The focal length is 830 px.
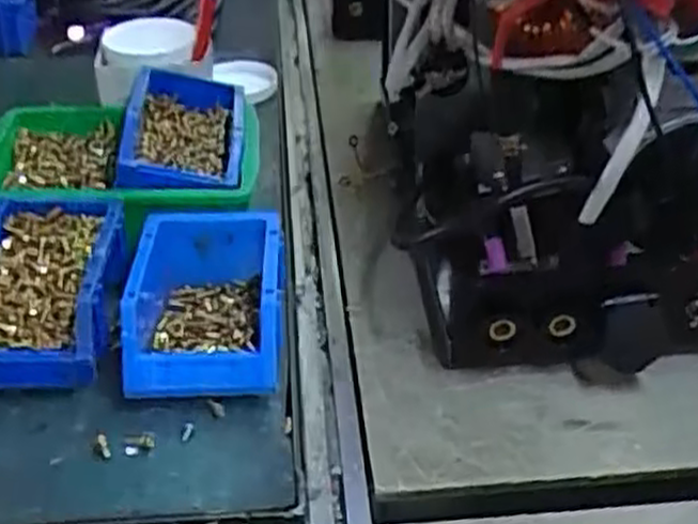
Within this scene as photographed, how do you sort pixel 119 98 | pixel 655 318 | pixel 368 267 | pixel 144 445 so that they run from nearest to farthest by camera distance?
pixel 144 445 → pixel 655 318 → pixel 368 267 → pixel 119 98

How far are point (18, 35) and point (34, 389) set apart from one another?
1.977 feet

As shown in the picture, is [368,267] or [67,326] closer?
[67,326]

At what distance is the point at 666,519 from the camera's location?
549 millimetres

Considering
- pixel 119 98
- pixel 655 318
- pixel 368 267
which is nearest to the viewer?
pixel 655 318

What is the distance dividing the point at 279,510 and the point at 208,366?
0.12 m

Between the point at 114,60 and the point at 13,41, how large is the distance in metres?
0.31

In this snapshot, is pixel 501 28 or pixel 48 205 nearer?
pixel 501 28

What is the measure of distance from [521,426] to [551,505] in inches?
2.78

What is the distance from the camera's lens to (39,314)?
0.60 m

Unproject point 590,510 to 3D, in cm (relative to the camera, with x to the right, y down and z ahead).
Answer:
(16.1, 16.6, 55.3)

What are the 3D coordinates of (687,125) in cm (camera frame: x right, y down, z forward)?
(26.6, -10.7, 65.4)

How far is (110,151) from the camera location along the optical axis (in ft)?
2.64

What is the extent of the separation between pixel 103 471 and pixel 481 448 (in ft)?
0.86

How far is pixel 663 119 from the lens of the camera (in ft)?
2.13

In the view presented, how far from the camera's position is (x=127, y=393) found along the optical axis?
589mm

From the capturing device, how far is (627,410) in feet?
2.05

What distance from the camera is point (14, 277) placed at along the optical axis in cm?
61.9

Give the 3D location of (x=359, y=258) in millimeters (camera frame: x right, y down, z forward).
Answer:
(10, -3, 749)

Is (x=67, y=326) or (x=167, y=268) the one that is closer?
(x=67, y=326)

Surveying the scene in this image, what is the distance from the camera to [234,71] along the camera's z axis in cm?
109.3

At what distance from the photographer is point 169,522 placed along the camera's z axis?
0.52 m

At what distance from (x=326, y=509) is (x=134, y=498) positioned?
12.7 centimetres
